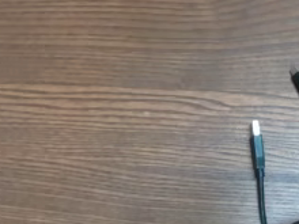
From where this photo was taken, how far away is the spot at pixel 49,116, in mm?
424 millimeters
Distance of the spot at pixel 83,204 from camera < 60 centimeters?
yes
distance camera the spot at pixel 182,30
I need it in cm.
42.0 centimeters
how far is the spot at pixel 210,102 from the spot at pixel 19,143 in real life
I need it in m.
0.177 meters
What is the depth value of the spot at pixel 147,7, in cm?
43.4 centimeters
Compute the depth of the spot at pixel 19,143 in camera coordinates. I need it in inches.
16.7 inches
